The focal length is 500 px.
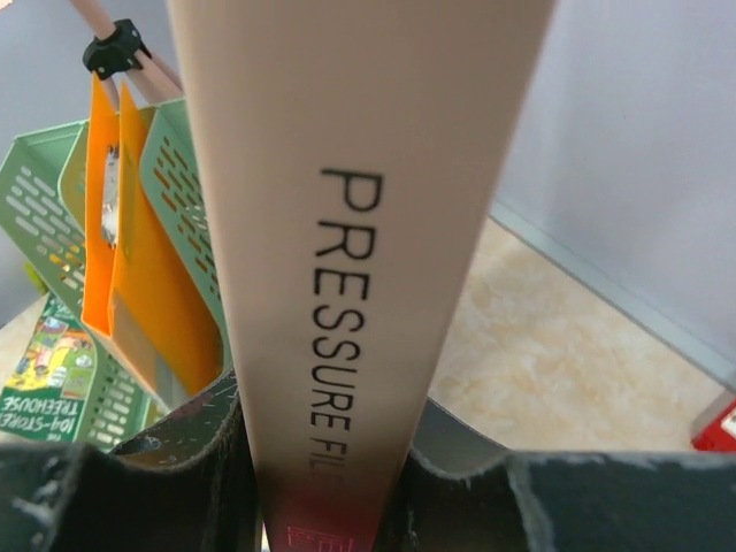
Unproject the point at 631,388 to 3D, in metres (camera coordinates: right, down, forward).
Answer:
(0.244, 0.104, 0.477)

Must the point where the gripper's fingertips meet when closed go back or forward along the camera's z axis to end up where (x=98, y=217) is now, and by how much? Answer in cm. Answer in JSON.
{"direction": "forward", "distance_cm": 16.2}

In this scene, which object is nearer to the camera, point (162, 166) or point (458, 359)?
point (162, 166)

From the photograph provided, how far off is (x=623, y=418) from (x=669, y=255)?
0.494ft

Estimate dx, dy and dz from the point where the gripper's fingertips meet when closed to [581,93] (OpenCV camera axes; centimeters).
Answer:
(18.2, -16.5, 25.5)

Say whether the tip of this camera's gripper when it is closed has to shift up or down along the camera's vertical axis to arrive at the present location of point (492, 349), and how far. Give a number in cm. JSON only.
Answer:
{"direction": "down", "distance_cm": 5.4}

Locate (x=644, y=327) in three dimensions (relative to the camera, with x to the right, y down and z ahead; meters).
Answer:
(0.269, 0.050, 0.504)

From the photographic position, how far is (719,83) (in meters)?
0.315

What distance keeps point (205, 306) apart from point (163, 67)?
0.756ft

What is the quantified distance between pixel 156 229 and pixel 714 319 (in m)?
0.483

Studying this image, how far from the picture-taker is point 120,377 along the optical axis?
0.616 meters

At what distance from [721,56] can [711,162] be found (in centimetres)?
7.7

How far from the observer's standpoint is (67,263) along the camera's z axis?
1.595ft

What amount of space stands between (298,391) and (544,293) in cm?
51.2

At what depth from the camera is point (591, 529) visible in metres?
0.031

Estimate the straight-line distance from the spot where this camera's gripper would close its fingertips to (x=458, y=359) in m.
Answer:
0.402

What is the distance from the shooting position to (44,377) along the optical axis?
0.601 metres

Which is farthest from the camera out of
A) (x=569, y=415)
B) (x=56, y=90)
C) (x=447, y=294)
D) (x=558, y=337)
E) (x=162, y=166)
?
(x=56, y=90)

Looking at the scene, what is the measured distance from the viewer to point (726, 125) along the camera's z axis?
32.9 centimetres

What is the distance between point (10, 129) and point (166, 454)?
738 mm

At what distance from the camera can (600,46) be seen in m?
0.360

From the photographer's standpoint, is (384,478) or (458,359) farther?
(458,359)

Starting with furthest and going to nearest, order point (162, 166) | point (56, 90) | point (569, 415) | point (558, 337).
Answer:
point (56, 90)
point (558, 337)
point (569, 415)
point (162, 166)

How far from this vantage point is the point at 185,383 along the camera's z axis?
383 mm

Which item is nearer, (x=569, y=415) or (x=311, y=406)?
(x=311, y=406)

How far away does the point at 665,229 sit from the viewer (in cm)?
43.0

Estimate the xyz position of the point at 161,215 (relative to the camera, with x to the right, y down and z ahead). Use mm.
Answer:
(-163, -48, 381)
